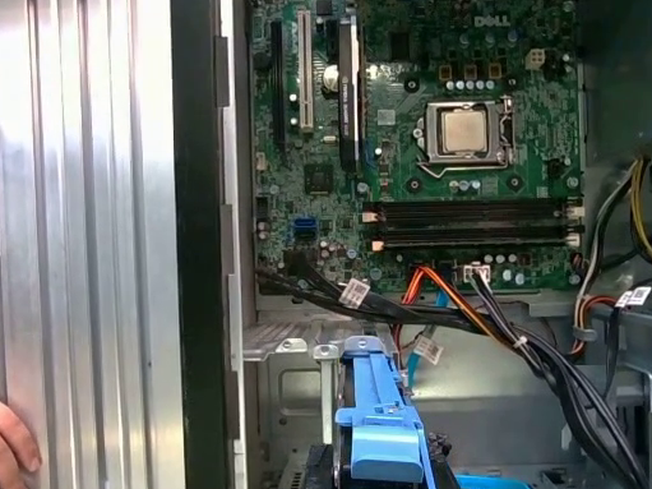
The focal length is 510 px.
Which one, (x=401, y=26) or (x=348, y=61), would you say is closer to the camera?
(x=348, y=61)

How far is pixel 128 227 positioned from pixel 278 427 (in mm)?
196

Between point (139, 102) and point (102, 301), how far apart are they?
0.525 ft

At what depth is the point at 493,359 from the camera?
1.265 ft

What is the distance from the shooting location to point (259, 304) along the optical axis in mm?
384

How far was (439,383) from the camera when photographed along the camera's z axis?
1.273 ft

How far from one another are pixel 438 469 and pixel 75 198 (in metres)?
0.37

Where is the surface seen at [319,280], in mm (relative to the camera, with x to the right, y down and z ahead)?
(-4, 23, 321)

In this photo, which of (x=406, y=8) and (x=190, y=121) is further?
(x=406, y=8)

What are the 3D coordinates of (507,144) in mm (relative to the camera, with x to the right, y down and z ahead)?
(134, -73, 370)

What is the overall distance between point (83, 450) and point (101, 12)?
349mm

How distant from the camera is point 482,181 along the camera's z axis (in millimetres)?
373

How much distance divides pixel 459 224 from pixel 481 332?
85mm

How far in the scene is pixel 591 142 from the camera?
37.1cm

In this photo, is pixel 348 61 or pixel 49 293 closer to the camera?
pixel 348 61

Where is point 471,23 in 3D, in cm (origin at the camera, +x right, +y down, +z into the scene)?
(10.9, -16.4, 37.8)

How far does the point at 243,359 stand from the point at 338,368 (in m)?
0.04

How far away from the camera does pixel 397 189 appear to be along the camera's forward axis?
376mm

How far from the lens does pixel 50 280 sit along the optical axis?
408 millimetres

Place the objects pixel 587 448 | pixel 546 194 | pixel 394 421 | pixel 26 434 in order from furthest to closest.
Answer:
pixel 26 434
pixel 546 194
pixel 587 448
pixel 394 421

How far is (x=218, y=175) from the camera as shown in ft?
0.75

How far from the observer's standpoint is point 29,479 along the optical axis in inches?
15.74

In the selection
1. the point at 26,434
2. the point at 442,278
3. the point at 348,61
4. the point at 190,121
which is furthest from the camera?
the point at 26,434
